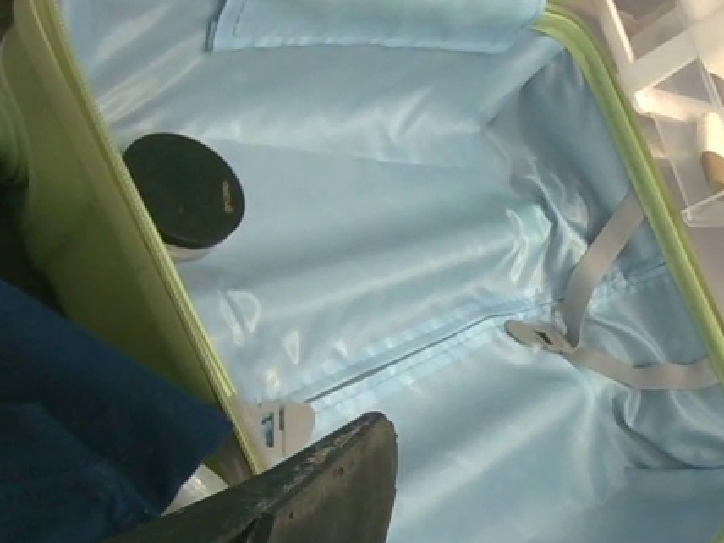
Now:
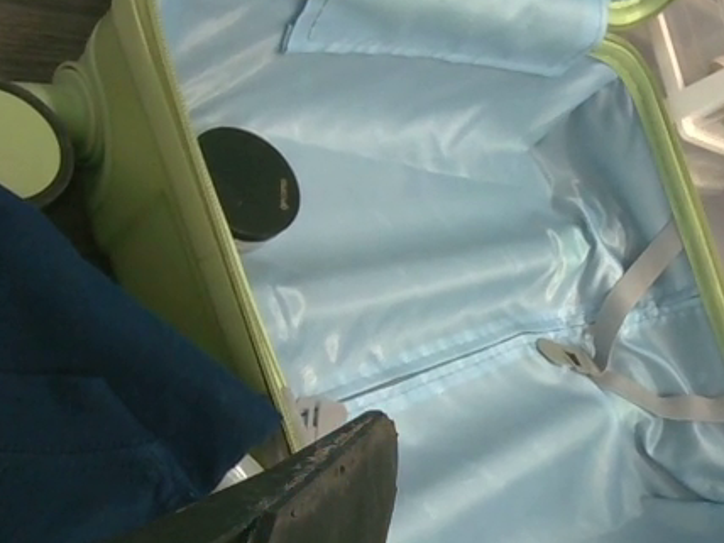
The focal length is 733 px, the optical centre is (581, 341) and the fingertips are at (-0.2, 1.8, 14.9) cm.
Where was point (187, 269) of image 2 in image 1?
[123, 282]
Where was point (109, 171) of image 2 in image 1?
[34, 189]
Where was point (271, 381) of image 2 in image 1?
[218, 389]
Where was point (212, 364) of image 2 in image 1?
[154, 378]
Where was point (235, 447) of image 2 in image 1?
[187, 459]
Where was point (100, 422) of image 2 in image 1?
[40, 447]
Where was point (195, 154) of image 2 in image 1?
[117, 164]
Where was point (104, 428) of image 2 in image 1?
[45, 453]
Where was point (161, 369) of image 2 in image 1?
[99, 388]
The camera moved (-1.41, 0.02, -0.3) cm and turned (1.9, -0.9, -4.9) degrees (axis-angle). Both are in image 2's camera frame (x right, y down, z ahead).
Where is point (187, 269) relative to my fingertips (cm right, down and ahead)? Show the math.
Same point in image 1: (123, 282)
Lens distortion: small
With the camera's turn undone = (123, 282) rotated by (-1.9, 0.9, 4.9) degrees = (146, 269)
Disparity in x = 146 − 187 = -41 px
Pixels from centre = 146 − 581 = -435 px
Depth = (focal length × move right − pixels from centre × move ahead) / disparity = (733 × (-1.41) − (-435) × (-0.3)) / (-41) = (-1033.53 − 130.5) / (-41) = -1164.03 / (-41) = 28.4 cm
Right of the camera = (x − centre x) × depth / focal length = (187 − 581) × 28.4 / 733 = -15.3 cm
Down from the camera = (y − centre y) × depth / focal length = (269 − 341) × 28.4 / 733 = -2.8 cm
Offset = (right, down, depth) − fingertips = (-15.3, -2.8, 28.4) − (-0.2, 1.8, 14.9) = (-15.1, -4.6, 13.5) cm
If I closed now, would that point be between the fingertips? no
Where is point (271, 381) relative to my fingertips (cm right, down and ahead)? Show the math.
Same point in image 1: (218, 389)
Lens distortion: small
With the camera's turn undone = (218, 389) rotated by (-1.9, 0.9, 4.9) degrees = (228, 382)
Disparity in x = 228 − 271 = -43 px
Pixels from centre = 228 − 581 = -353 px
Depth = (focal length × move right − pixels from centre × move ahead) / disparity = (733 × (-1.41) − (-353) × (-0.3)) / (-43) = (-1033.53 − 105.9) / (-43) = -1139.43 / (-43) = 26.5 cm
Right of the camera = (x − centre x) × depth / focal length = (271 − 581) × 26.5 / 733 = -11.2 cm
Down from the camera = (y − centre y) × depth / focal length = (381 − 341) × 26.5 / 733 = 1.4 cm
Offset = (right, down, depth) − fingertips = (-11.2, 1.4, 26.5) − (-0.2, 1.8, 14.9) = (-11.0, -0.4, 11.6) cm
If I closed now, would that point be between the fingertips? no
